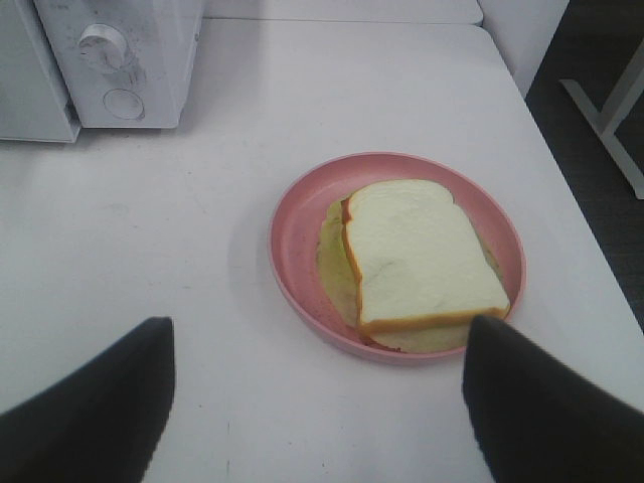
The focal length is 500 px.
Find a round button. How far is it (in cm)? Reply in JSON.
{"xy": [122, 103], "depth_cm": 48.0}
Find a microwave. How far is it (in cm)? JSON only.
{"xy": [86, 62], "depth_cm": 44.5}
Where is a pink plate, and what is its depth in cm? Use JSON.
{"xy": [300, 211], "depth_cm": 45.1}
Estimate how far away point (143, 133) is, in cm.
52.5
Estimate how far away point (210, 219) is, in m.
0.455
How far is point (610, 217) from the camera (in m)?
1.437
